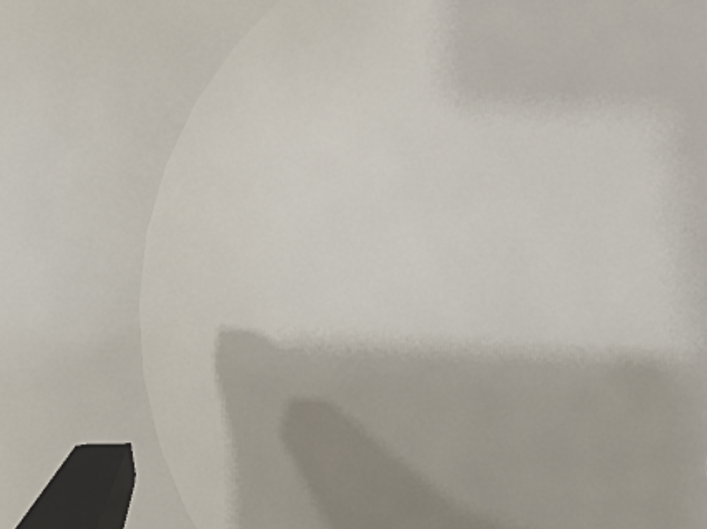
lateral/vertical alignment correction for the plate near (369, 156)
Reply in plain English.
Answer: To point right at the plate near (369, 156), I need to shift 0.6 centimeters to the left and 2.1 centimeters up.
Does the spot at pixel (244, 53) appear on the right-hand side relative to the gripper? Answer yes or no.
Answer: no
How far does the spot at pixel (253, 450) sit from the gripper fingertips? Reply in plain English.
Answer: Straight-line range from the fingertips to the spot at pixel (253, 450): 4.8 centimeters.
What is the forward (approach-axis) distance from the jaw tips to the plate near (369, 156)? Reply in plain English.
Answer: The forward offset of the plate near (369, 156) from the gripper's fingertips along the gripper's pointing direction is 4.9 centimeters.
